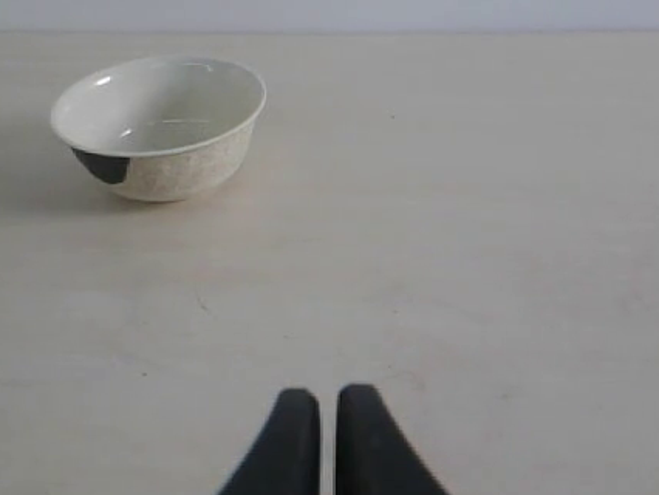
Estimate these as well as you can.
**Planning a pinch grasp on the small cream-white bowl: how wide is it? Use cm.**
I'd estimate 11.3 centimeters.

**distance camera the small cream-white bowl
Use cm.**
Roughly 50.2 centimeters.

